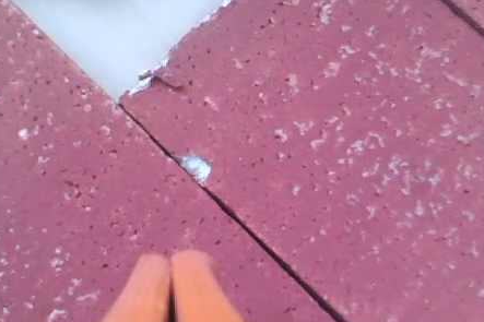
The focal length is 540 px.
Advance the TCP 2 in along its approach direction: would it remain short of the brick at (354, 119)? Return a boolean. True
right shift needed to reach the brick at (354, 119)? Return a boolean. True
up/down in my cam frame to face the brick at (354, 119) up
